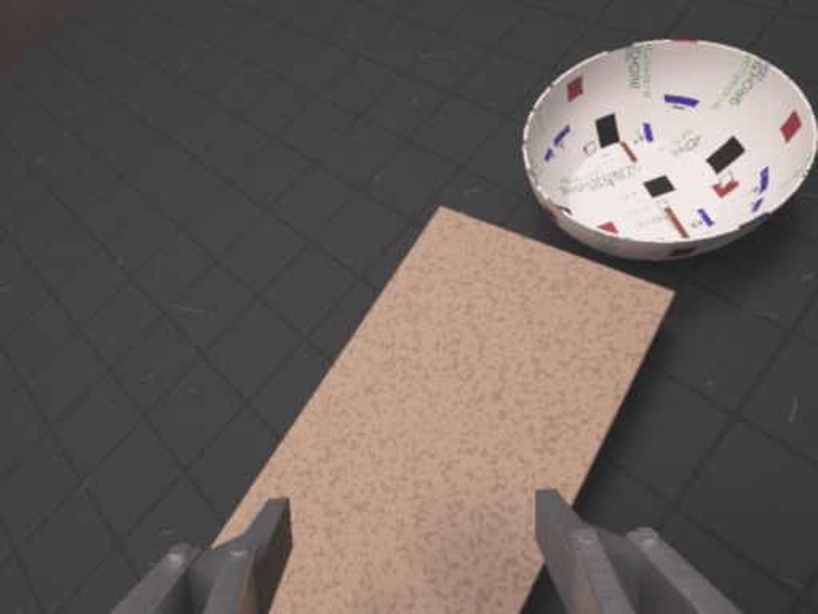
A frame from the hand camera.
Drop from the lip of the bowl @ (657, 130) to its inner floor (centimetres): 5.2cm
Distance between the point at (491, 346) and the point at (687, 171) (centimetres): 17.6cm
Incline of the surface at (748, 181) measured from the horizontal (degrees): 53°
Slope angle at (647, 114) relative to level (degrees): 53°
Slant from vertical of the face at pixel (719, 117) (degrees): 32°
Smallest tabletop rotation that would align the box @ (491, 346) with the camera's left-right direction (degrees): 57°
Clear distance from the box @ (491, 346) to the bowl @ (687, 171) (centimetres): 1.0cm
